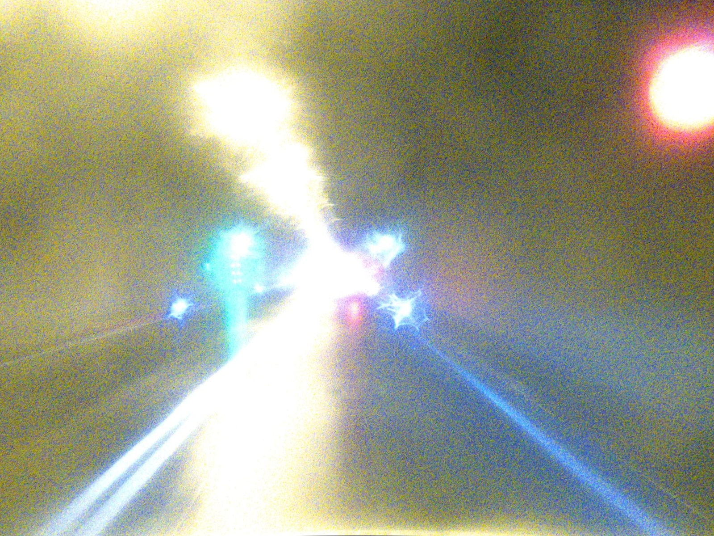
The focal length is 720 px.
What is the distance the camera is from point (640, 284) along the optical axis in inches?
350

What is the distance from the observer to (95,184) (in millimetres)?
19752

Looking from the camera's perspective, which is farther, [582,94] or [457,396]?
[582,94]

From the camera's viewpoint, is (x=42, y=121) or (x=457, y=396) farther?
(x=42, y=121)

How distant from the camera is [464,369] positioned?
1114cm

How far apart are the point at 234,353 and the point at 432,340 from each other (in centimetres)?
553

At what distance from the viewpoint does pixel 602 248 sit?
10.0m

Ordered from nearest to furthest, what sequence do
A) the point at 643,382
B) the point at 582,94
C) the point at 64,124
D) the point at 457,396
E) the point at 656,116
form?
1. the point at 656,116
2. the point at 643,382
3. the point at 457,396
4. the point at 582,94
5. the point at 64,124

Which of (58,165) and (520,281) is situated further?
(58,165)

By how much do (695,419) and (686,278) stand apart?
163cm

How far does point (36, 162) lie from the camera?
15.5m

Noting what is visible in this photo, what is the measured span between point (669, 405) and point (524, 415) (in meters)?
1.43

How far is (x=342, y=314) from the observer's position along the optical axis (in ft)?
119

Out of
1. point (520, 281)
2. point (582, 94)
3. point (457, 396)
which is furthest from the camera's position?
point (520, 281)

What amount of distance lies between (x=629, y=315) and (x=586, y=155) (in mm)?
2697

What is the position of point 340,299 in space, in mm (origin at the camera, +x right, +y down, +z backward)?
(-816, 1495, -36446)

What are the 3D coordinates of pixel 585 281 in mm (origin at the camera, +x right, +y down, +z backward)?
(3374, 187, -10642)

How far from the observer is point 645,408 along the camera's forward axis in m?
7.42

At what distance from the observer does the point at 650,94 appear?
22.9ft

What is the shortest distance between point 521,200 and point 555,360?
436 centimetres

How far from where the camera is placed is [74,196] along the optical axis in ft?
59.3

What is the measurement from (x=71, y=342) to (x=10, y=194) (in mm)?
3303

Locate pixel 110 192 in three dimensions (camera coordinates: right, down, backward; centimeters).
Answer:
(-720, -210, -2106)
